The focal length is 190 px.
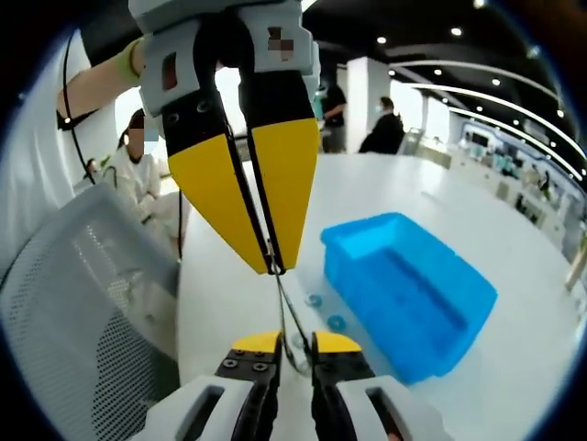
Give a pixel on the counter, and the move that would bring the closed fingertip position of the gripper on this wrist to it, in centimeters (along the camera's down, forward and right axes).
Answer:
[225, 298], offset (0.4, 6.6, -7.9)

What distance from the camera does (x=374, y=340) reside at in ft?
0.479

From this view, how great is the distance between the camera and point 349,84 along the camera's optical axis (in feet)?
9.972

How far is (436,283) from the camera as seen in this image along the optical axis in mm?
180

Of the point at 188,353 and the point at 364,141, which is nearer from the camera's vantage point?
the point at 188,353

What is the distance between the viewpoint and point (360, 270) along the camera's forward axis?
151mm

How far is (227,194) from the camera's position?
5.8cm

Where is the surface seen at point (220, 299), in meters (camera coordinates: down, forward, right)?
(0.067, 0.189, -0.080)

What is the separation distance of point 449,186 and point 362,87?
3.577 metres

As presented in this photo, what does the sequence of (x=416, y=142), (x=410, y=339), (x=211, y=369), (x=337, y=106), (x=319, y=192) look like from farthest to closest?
(x=337, y=106) > (x=416, y=142) > (x=319, y=192) > (x=211, y=369) > (x=410, y=339)

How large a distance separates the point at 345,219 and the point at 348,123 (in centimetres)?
417.0

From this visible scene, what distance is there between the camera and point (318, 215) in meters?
0.335

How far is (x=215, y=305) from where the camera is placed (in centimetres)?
18.2

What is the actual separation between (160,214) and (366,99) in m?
3.804

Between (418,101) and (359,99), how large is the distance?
2.076 meters

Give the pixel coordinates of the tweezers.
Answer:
(296, 322)

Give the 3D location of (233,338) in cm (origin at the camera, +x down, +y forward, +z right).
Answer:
(9.2, 15.3, -5.6)

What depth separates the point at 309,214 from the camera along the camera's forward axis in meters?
0.338

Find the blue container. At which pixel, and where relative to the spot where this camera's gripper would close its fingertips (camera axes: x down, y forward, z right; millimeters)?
[404, 294], offset (2, 59, 115)

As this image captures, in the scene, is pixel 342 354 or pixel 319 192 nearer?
pixel 342 354
